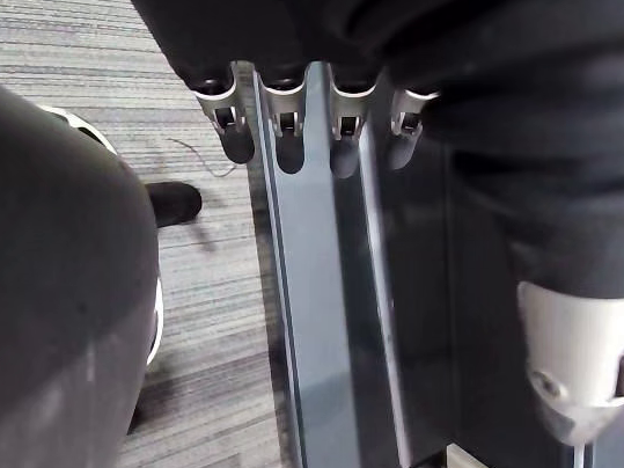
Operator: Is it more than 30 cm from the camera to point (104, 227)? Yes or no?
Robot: no
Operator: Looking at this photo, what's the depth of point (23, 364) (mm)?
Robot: ~106 mm
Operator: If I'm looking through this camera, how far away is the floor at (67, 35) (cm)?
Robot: ~55.6 cm
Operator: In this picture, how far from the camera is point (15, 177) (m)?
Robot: ~0.116 m
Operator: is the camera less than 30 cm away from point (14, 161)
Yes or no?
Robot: yes
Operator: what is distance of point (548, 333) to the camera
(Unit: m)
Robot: ~0.087 m
